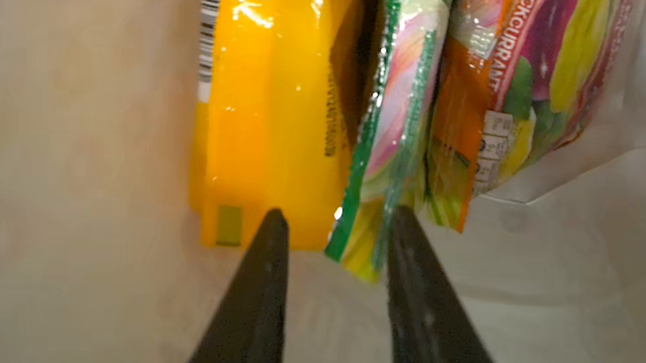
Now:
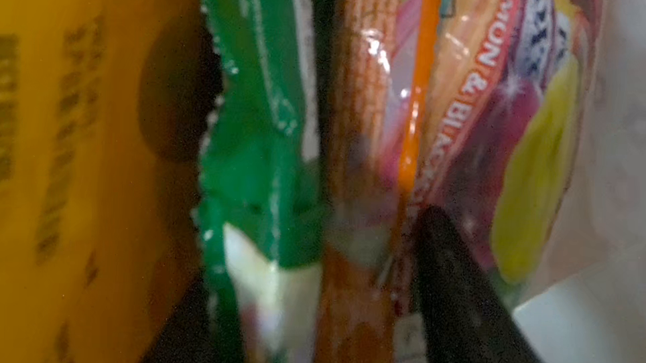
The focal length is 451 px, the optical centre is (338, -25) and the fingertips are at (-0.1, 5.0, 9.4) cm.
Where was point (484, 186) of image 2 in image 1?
[553, 37]
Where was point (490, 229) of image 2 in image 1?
[552, 73]
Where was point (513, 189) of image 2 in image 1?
[566, 46]
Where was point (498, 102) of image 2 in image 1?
out of view
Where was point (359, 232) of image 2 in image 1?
[476, 31]
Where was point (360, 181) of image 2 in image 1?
out of view
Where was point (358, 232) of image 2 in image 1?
[475, 31]
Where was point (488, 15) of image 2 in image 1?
out of view
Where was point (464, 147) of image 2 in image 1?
[545, 2]
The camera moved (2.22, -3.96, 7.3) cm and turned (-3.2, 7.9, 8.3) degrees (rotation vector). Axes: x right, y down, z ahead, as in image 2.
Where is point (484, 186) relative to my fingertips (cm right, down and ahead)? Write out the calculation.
Same point in image 1: (553, 37)
Lens distortion: small
Without the rotation = (553, 37) rotated by (3.2, -7.9, -8.3) degrees = (485, -17)
Disparity in y = -17 - 186 = -203 px
Pixels from centre = -17 - (-25) = 8 px
Depth = (focal length * move down - pixels from centre * move ahead) / disparity = (451 * (-3.96) - 8 * 7.3) / (-203) = (-1785.96 - 58.4) / (-203) = -1844.36 / (-203) = 9.1 cm
Right of the camera ~ 2.9 cm
Down from the camera ~ 4.0 cm
Offset = (right, down, depth) - fingertips = (2.9, 4.0, 9.1) - (-0.1, 5.0, 9.4) = (3.0, -1.0, -0.3) cm
Would closing now pinch that exact spot? maybe
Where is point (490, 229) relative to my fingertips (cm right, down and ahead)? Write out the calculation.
Same point in image 1: (552, 73)
Lens distortion: small
Without the rotation = (552, 73) rotated by (3.2, -7.9, -8.3) degrees = (488, 17)
Disparity in y = 17 - 229 = -212 px
Pixels from centre = 17 - (-25) = 42 px
Depth = (focal length * move down - pixels from centre * move ahead) / disparity = (451 * (-3.96) - 42 * 7.3) / (-212) = (-1785.96 - 306.6) / (-212) = -2092.56 / (-212) = 9.9 cm
Right of the camera ~ 3.4 cm
Down from the camera ~ 5.2 cm
Offset = (right, down, depth) - fingertips = (3.4, 5.2, 9.9) - (-0.1, 5.0, 9.4) = (3.5, 0.2, 0.5) cm
Would closing now pinch that exact spot? maybe
